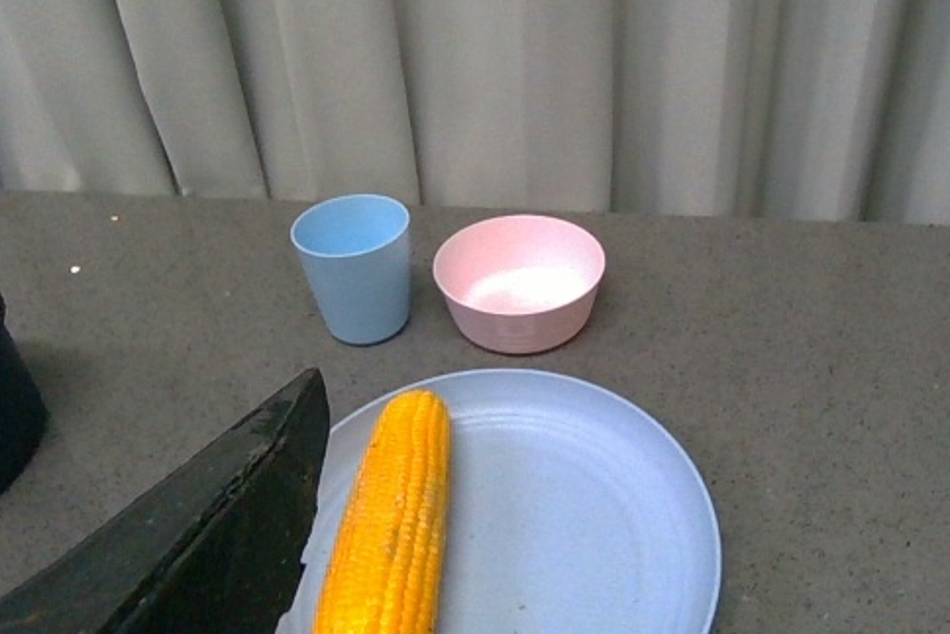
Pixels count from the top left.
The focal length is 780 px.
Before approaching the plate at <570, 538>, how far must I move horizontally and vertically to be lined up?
0.9 centimetres left, then 27.1 centimetres down
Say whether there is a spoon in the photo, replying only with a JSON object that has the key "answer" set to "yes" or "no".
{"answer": "no"}
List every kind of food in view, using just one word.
Corn
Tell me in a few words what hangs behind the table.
A pale grey curtain
